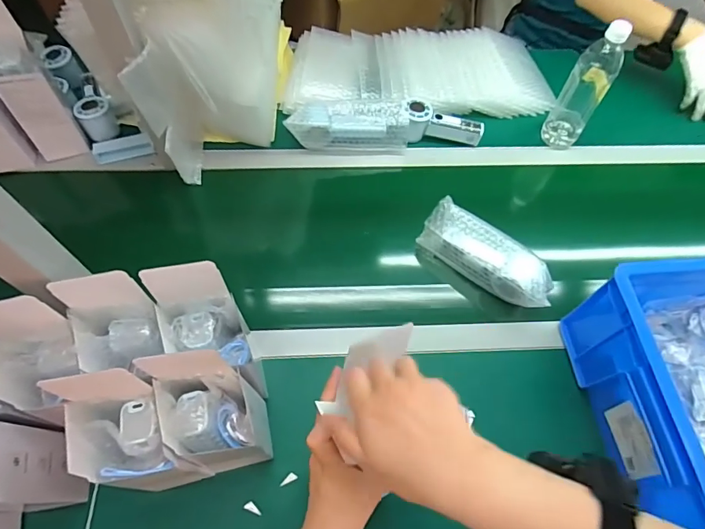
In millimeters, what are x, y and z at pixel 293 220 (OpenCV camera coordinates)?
(-149, -110, 1086)

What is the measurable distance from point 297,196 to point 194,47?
0.508 m

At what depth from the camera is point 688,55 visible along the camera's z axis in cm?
80.5

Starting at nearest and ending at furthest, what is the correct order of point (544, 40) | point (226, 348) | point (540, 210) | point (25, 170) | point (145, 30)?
point (226, 348) → point (145, 30) → point (25, 170) → point (544, 40) → point (540, 210)

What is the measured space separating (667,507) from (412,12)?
135.3cm

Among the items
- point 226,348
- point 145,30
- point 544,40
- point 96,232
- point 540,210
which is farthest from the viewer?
point 540,210

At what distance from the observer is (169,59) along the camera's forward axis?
0.584 m

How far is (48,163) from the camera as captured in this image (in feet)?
2.483

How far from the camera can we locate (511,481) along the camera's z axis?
0.869 ft

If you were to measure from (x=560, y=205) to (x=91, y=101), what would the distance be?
1.856m

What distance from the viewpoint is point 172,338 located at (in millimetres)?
426

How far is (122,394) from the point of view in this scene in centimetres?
39.3

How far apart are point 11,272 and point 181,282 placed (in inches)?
5.22

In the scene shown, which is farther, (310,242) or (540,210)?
(540,210)

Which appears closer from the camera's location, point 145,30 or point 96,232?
point 145,30

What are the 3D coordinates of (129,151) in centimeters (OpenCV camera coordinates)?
(-39.1, -19.8, 75.9)

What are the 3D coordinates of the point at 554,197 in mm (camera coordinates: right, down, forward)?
(926, -309, 1982)

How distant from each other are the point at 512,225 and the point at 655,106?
1.138m

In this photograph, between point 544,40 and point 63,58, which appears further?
point 544,40

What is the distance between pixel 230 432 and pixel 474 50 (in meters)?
0.821

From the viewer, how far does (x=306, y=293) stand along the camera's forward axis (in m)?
0.673

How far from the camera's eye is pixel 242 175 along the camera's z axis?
96.4cm

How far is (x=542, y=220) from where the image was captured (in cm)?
207.7
